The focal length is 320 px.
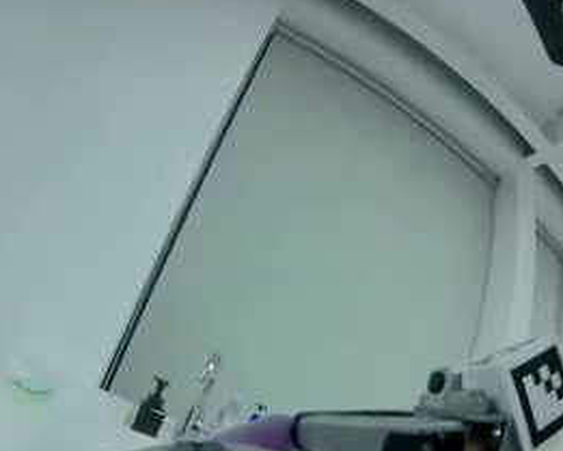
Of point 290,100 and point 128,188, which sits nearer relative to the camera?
point 128,188

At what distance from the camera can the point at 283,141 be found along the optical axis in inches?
53.23

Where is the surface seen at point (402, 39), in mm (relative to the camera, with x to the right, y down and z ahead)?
(657, -972, 1667)

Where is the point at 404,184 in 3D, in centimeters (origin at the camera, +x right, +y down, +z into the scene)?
(58.5, -20.1, 158.5)

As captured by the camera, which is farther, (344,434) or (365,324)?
(365,324)

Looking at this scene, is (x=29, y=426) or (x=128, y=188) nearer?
(x=29, y=426)

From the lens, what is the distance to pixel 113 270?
0.775 meters

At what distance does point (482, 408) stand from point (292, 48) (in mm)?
1675

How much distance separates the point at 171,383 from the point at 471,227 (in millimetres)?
1692

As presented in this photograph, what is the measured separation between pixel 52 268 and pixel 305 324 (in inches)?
33.93

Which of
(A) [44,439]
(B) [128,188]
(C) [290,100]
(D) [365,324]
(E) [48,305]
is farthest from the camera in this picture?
(C) [290,100]

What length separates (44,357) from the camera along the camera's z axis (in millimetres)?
631

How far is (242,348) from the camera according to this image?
3.396 feet

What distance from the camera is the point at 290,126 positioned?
139.0 centimetres

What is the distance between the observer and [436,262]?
61.06 inches

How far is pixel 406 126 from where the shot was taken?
5.674 ft

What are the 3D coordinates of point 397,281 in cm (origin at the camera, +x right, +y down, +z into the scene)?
(50.7, 22.9, 140.7)

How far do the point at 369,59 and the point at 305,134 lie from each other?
59.9 cm

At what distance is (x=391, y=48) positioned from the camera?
1.587 metres

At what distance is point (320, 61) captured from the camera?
160.0 centimetres

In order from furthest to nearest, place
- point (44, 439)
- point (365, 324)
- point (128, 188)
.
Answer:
point (365, 324), point (128, 188), point (44, 439)

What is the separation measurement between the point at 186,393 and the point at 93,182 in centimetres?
71.8

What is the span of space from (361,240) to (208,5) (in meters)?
1.134
